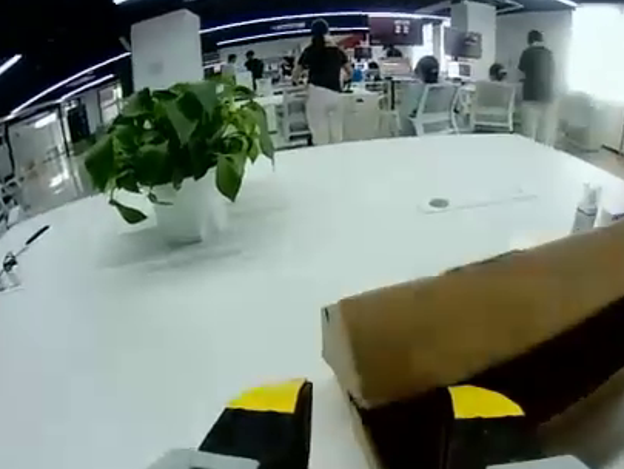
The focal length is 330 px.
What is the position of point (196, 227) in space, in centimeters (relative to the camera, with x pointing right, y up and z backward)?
(-21.8, 1.2, -58.1)

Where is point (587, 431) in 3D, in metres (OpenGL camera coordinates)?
(0.234, -0.182, -0.170)

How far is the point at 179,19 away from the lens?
4277 millimetres

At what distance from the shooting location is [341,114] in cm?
277.7

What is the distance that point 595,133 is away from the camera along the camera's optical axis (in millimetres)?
3080

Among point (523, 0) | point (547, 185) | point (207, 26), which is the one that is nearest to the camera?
point (547, 185)

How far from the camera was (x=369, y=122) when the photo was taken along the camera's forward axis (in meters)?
2.991

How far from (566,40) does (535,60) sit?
2156mm

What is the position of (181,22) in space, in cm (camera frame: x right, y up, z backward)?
(-241.2, 347.6, -431.7)

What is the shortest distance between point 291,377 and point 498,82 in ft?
11.063

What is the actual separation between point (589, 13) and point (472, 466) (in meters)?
5.859

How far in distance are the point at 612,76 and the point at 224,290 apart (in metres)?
5.336

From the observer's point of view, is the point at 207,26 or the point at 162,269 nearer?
the point at 162,269

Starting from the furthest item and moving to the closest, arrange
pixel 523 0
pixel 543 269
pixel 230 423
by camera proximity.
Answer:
pixel 523 0 → pixel 543 269 → pixel 230 423

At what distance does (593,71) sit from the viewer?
9.695 ft

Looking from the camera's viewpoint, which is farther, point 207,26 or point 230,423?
point 207,26

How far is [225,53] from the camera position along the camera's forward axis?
5555 mm

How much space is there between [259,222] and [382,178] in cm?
32.3

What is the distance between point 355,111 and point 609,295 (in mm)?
3066

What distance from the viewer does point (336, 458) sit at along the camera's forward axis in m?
0.223

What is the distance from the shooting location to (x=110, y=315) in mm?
426

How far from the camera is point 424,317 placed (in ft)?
0.339

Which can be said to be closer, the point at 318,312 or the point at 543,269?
the point at 543,269
